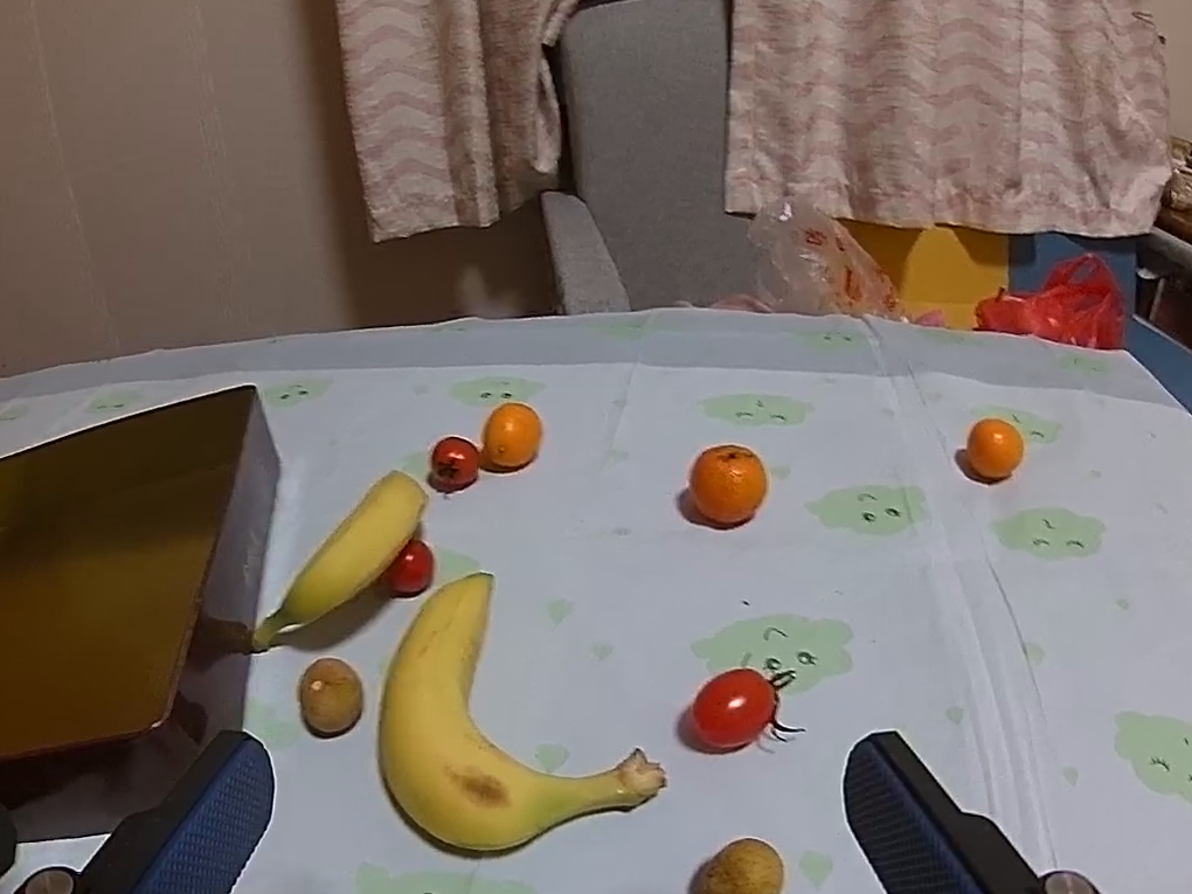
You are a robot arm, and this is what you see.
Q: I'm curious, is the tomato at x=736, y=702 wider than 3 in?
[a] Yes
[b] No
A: [b] No
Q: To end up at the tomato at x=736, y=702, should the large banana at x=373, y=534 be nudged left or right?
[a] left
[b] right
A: [b] right
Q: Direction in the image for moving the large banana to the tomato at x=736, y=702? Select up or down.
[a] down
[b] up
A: [a] down
